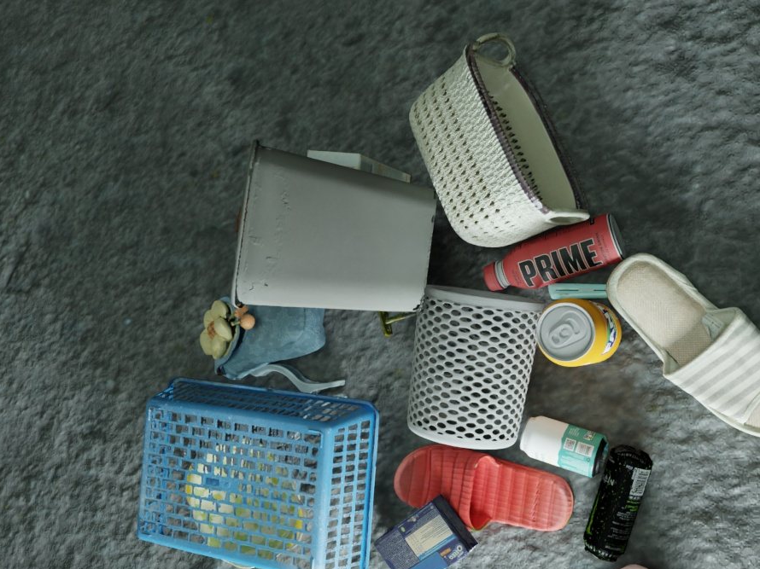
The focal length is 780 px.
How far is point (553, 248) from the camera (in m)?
0.967
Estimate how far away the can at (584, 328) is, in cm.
93.9
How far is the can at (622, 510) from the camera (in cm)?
95.9
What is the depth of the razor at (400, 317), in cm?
109.7
